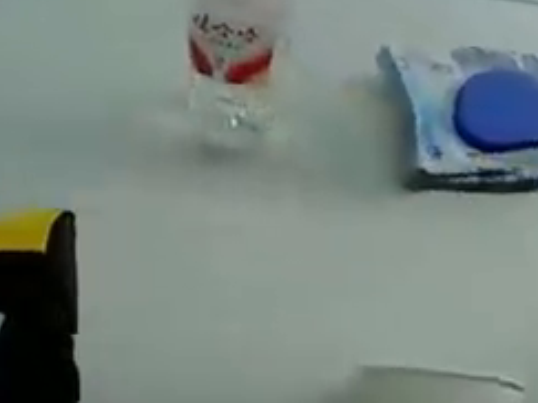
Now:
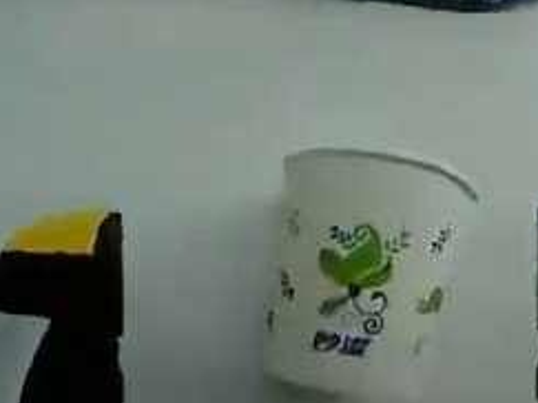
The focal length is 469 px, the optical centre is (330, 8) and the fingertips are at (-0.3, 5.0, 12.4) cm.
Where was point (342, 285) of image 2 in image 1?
out of view
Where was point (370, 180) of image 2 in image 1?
[438, 393]
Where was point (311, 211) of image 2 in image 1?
out of view
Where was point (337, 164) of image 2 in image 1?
[409, 381]
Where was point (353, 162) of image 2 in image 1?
[423, 380]
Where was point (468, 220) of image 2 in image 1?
out of view
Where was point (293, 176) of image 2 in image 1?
[366, 382]
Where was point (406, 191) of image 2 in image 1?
[467, 400]
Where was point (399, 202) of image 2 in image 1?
out of view
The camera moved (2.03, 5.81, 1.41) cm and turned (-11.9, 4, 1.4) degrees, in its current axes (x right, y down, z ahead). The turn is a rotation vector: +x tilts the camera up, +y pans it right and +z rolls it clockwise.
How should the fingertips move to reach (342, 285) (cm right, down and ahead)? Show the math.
Match in image 1: out of view, so can't triangulate
Depth ≈ 12.0 cm
Right of the camera ≈ 0.4 cm
Down from the camera ≈ 8.1 cm
Offset = (right, down, depth) − fingertips = (0.4, 8.1, 12.0) − (-0.3, 5.0, 12.4) = (0.7, 3.1, -0.4) cm
Would the fingertips close on that exact spot? no
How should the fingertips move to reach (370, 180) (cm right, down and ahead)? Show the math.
Match in image 1: (438, 393)
Lens distortion: too large to triangulate
Depth ≈ 13.9 cm
Right of the camera ≈ 1.2 cm
Down from the camera ≈ 5.4 cm
Offset = (right, down, depth) − fingertips = (1.2, 5.4, 13.9) − (-0.3, 5.0, 12.4) = (1.5, 0.4, 1.5) cm
Would the fingertips close on that exact spot? maybe
